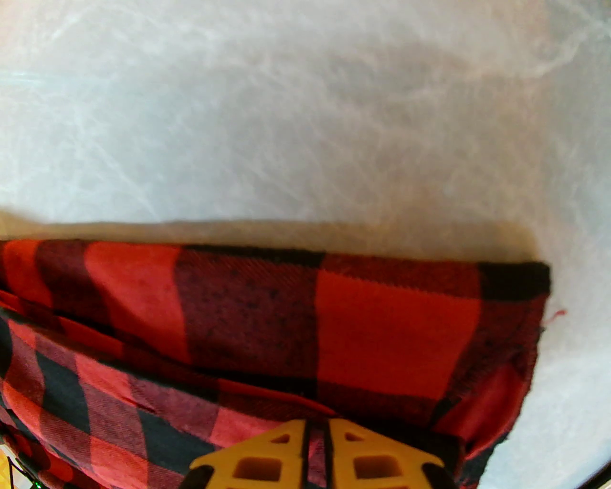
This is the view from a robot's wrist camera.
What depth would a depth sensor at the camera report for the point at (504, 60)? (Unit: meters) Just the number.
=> 0.061
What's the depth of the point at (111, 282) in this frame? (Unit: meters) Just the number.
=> 0.087
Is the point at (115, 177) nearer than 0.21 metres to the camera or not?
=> yes
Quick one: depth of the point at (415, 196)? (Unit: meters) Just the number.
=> 0.076
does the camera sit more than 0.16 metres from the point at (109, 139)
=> no
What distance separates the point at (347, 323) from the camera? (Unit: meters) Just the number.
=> 0.079
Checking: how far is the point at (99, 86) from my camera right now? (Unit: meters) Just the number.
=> 0.080
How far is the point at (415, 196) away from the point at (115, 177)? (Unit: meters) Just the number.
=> 0.090
